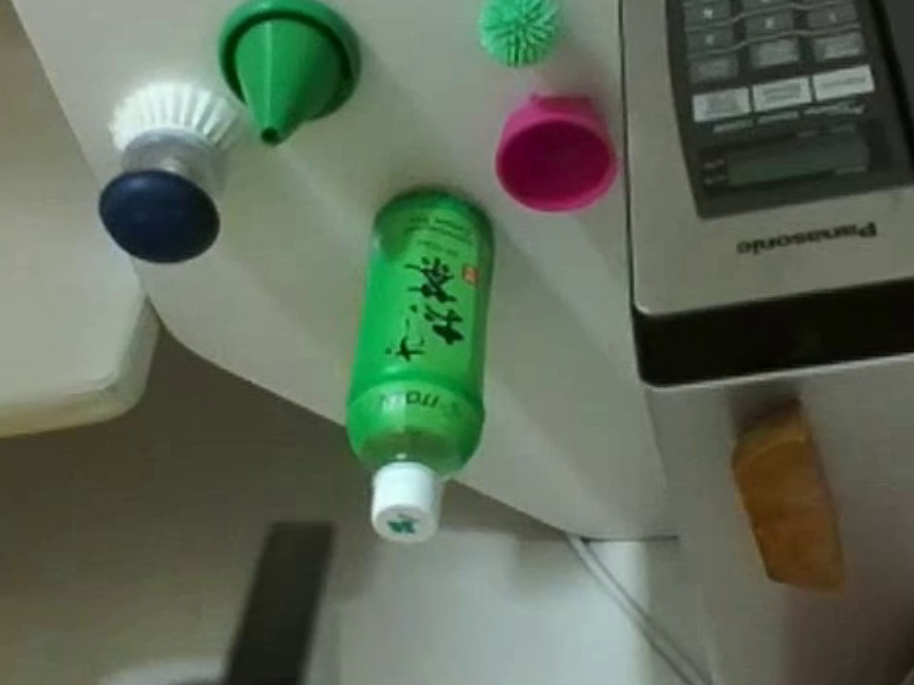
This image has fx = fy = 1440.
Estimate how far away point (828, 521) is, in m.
0.443
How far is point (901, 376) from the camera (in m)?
0.419
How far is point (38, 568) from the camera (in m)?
1.049
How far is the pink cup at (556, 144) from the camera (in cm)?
73.2
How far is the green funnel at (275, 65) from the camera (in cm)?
69.8
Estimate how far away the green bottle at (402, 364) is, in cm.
70.3
